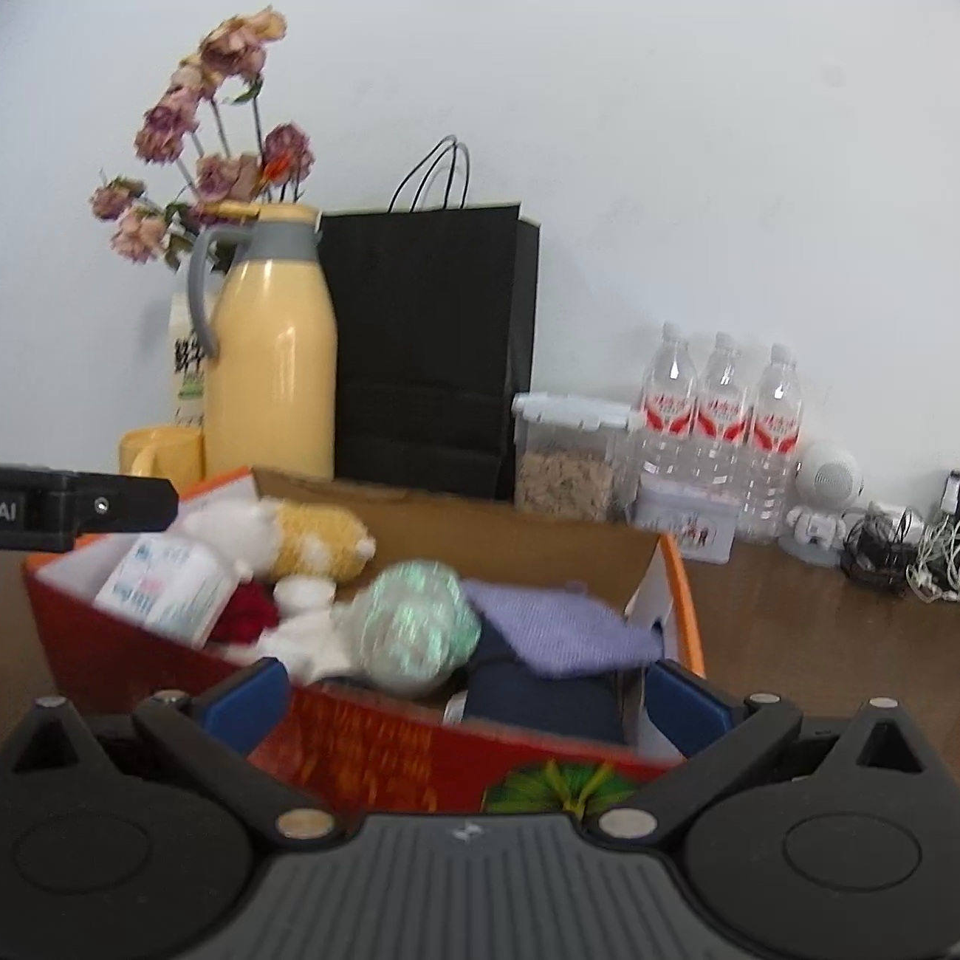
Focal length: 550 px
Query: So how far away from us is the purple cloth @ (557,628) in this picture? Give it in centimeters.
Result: Approximately 25.7 centimeters.
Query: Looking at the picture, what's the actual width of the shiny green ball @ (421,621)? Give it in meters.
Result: Just about 0.061 meters.
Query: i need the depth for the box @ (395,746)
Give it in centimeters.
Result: 17.3 centimeters or so.
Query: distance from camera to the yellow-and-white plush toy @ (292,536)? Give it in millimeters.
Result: 351 millimeters or so.
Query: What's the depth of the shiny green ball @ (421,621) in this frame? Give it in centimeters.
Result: 24.4 centimeters from the camera.
